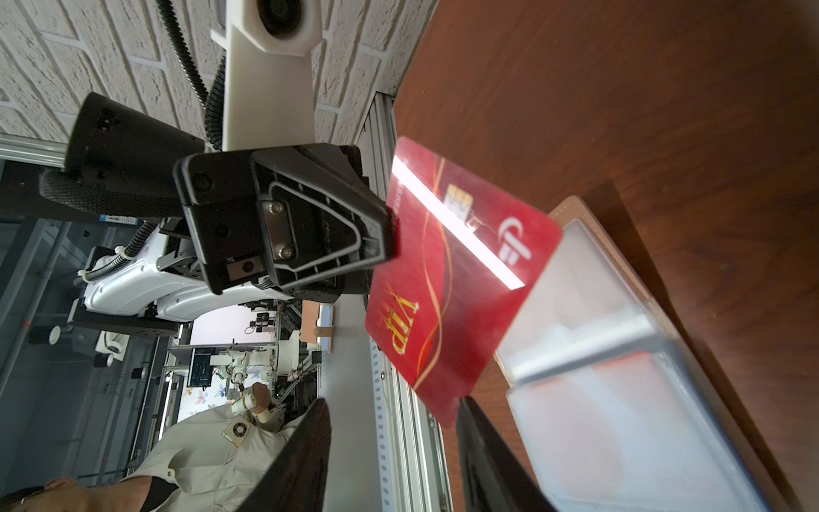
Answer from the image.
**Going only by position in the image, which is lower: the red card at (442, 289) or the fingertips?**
The fingertips are lower in the image.

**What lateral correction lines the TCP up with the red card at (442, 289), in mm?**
Probably 16 mm right.

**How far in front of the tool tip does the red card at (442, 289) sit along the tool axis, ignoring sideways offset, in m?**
Roughly 0.031 m.

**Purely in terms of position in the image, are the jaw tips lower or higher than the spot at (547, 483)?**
In the image, the jaw tips appear higher than the spot at (547, 483).

